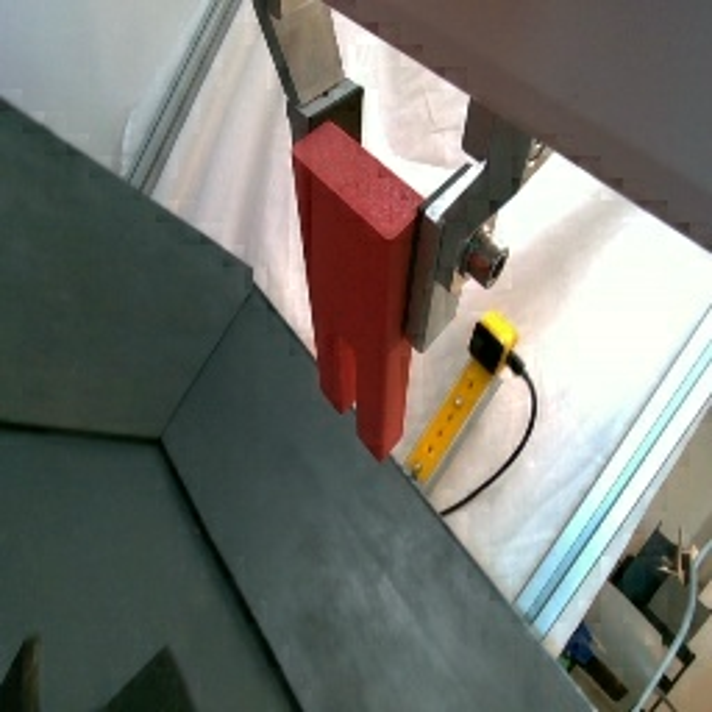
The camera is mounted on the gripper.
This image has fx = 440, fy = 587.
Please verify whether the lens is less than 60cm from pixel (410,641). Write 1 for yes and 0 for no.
1
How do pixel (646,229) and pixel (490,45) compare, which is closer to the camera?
pixel (490,45)
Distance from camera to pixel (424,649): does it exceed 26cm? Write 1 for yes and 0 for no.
1
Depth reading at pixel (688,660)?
about 228.5cm
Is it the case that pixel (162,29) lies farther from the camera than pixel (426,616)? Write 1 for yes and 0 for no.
1
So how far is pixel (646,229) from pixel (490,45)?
about 59.3cm
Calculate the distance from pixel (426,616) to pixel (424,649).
about 2.4cm
